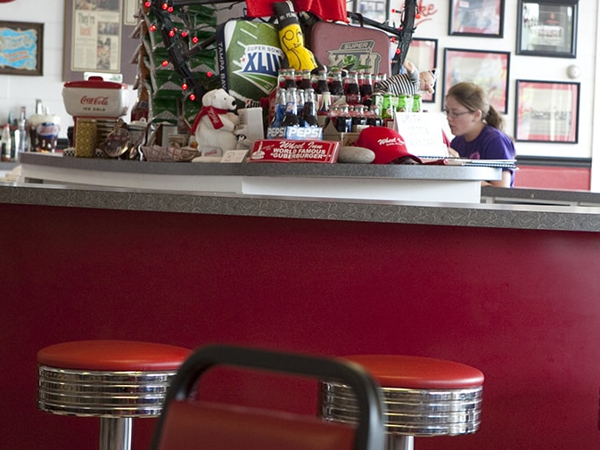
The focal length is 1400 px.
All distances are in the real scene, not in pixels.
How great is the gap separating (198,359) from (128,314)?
223 centimetres

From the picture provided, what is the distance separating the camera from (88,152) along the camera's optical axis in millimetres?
4910

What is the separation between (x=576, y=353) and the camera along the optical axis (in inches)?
147

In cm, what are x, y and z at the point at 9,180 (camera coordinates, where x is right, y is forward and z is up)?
(-102, 496, 16)

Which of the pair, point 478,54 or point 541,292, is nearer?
point 541,292

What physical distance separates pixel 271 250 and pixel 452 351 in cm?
55

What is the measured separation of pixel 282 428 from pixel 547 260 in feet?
6.89

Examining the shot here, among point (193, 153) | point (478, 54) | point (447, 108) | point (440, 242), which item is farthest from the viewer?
point (478, 54)

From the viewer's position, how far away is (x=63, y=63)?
812 cm

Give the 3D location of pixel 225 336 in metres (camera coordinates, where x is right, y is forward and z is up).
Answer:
(-0.20, 3.78, -0.30)

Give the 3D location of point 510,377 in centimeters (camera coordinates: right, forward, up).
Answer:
(56, 370, -40)

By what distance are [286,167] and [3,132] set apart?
161 inches

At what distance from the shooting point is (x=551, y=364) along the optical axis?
372cm

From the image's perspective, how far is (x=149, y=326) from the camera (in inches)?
152

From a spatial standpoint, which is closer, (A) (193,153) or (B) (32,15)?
(A) (193,153)

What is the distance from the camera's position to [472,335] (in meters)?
3.68

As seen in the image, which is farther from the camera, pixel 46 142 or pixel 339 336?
pixel 46 142

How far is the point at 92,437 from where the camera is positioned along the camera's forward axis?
3.97m

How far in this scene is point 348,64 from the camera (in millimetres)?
4761

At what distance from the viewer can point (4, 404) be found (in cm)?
409

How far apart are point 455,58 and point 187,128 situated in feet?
14.8

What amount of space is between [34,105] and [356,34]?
3.70 metres

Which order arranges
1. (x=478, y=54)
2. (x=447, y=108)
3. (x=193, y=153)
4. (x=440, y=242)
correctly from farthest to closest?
(x=478, y=54), (x=447, y=108), (x=193, y=153), (x=440, y=242)
